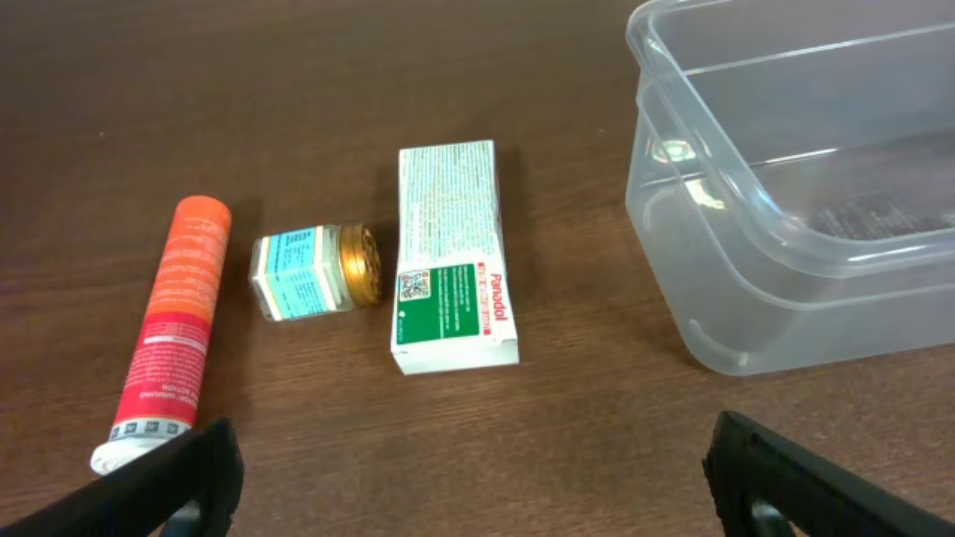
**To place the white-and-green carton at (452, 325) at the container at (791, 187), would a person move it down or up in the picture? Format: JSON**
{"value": "up"}

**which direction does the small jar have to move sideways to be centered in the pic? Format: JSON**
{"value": "right"}

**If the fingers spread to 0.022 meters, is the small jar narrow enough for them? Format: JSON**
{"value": false}

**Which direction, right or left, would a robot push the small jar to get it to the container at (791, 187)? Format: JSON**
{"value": "right"}

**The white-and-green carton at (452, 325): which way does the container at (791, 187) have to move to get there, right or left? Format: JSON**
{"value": "left"}

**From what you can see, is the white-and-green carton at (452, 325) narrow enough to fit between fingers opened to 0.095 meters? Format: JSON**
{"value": true}

